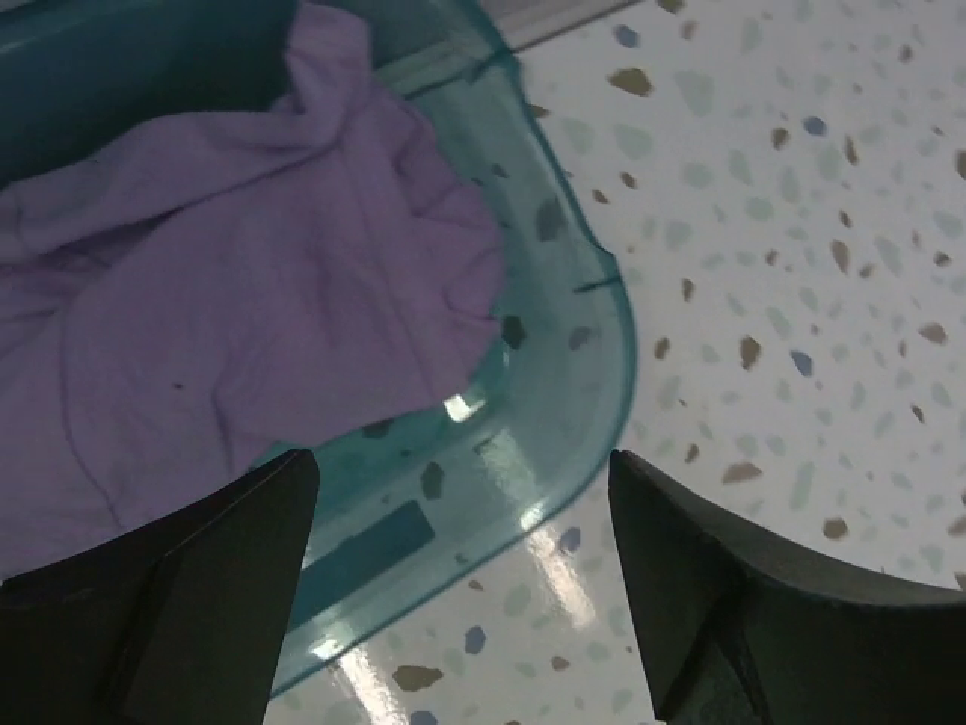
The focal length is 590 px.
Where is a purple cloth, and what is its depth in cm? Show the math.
Pixel: (230, 286)
Endpoints: (134, 130), (267, 446)
Size in pixels = sqrt((267 - 134)^2 + (446 - 130)^2) = 343 px
True size: about 14.9 cm
Depth = focal length * true size / size in pixels = 590 * 14.9 / 343 = 25.6 cm
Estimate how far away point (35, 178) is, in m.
0.245
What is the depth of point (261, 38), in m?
0.256
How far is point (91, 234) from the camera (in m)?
0.243
